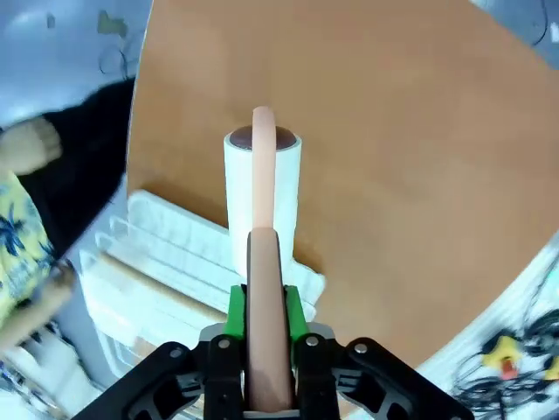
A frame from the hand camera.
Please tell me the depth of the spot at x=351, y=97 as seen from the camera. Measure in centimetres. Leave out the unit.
31.0
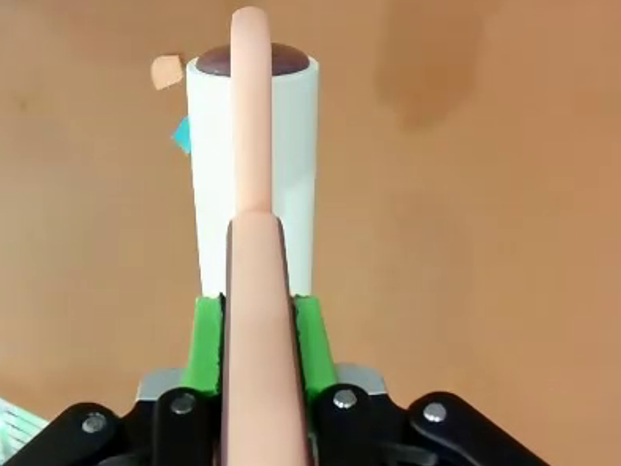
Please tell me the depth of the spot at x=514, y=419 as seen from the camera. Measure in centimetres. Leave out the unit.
38.5
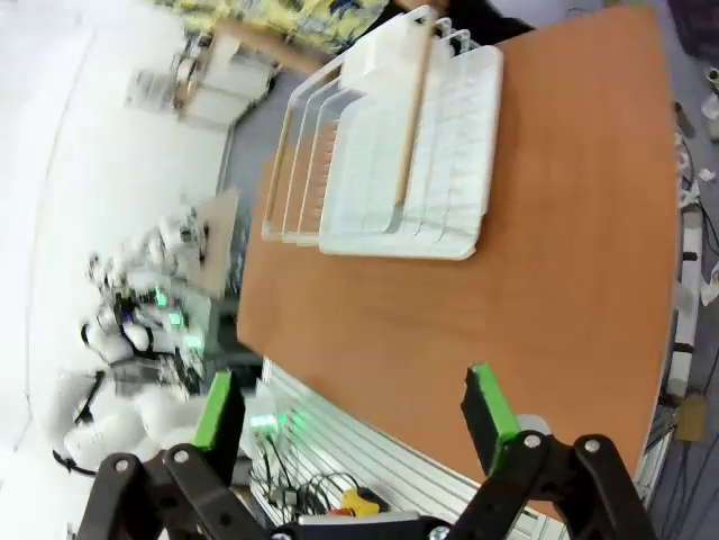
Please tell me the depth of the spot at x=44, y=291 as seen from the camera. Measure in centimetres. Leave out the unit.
404.1
